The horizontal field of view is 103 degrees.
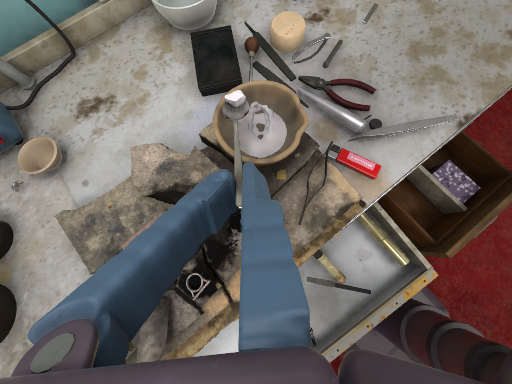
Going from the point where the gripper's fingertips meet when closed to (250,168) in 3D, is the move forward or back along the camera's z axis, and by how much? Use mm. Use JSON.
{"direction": "back", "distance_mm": 23}

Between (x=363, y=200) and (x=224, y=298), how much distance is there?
0.233 metres

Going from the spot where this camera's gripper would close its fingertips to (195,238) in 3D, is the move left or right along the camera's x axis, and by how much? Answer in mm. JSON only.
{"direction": "left", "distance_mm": 30}

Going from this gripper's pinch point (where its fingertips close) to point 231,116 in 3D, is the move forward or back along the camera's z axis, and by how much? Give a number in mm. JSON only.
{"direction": "forward", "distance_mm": 27}

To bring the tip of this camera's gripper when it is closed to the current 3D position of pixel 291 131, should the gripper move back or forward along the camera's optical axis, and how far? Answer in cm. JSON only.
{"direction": "forward", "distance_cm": 6.3}

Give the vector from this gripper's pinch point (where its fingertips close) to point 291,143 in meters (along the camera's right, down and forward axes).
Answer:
(0.052, -0.046, 0.046)

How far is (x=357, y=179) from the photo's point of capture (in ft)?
0.988

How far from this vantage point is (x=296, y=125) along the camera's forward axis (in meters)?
0.248

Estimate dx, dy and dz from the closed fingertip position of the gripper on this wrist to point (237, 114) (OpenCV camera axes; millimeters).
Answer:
(-10, -74, 29)

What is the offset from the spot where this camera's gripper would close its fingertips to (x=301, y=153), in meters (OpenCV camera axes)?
(0.071, -0.040, 0.077)

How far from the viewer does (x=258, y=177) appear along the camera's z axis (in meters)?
0.167

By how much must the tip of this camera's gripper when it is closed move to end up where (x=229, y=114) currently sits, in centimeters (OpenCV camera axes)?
(-1.9, -7.4, 2.8)

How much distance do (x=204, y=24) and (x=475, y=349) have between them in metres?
0.830

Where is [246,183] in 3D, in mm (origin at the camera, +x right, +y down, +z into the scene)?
(-7, -6, 146)

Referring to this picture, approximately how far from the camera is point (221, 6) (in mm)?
392

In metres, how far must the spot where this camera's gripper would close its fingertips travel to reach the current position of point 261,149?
0.080

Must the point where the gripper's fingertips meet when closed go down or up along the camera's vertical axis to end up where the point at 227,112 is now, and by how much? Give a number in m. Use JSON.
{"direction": "up", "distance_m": 0.076}

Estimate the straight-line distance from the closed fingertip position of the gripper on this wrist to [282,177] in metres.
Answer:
0.082

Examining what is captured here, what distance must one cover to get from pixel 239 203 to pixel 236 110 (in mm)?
117

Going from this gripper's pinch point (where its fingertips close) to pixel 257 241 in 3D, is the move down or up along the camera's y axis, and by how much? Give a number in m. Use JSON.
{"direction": "down", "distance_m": 0.033}
